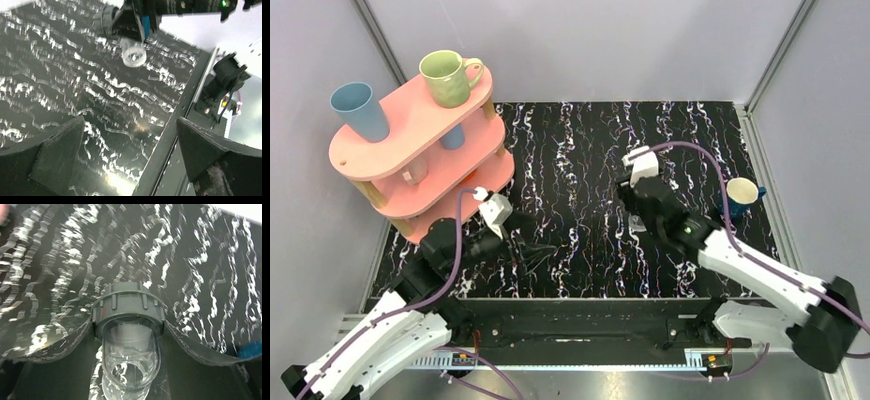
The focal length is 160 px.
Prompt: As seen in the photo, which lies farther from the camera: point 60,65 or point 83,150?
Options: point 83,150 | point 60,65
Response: point 60,65

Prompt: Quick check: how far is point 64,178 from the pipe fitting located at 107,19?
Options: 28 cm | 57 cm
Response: 28 cm

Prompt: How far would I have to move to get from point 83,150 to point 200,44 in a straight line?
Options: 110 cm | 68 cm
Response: 68 cm

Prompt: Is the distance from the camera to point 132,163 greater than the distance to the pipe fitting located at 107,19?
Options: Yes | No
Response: Yes

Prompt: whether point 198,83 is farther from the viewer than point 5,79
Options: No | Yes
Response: Yes

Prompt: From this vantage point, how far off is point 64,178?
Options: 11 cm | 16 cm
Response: 11 cm

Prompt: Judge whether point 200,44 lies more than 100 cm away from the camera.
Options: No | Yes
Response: No

